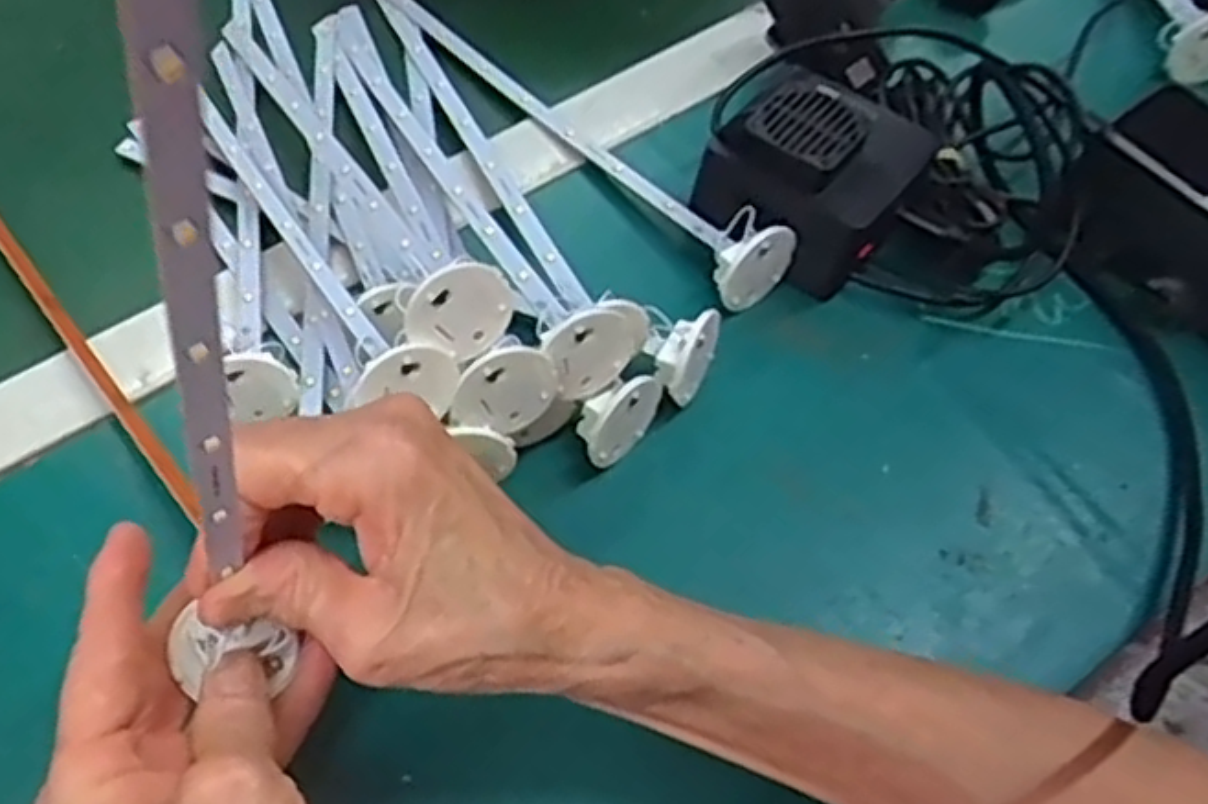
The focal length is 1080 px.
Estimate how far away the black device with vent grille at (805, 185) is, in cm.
45.7
